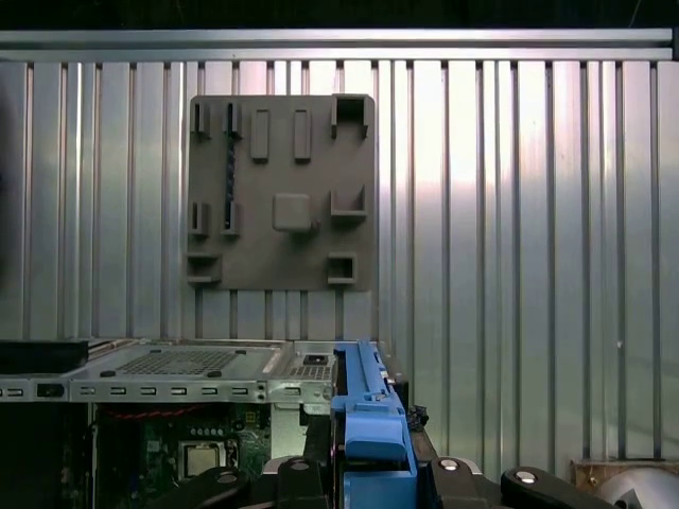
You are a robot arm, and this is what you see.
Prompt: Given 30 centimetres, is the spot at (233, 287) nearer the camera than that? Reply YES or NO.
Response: NO.

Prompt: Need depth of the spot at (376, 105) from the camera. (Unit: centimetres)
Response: Roughly 48 centimetres.

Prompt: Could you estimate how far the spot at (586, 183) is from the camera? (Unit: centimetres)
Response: Its depth is about 47 centimetres.

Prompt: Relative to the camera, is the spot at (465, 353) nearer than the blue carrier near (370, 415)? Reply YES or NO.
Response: NO.

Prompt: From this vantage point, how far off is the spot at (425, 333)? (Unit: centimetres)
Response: 47 centimetres from the camera.

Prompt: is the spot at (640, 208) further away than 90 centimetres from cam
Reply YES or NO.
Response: NO.

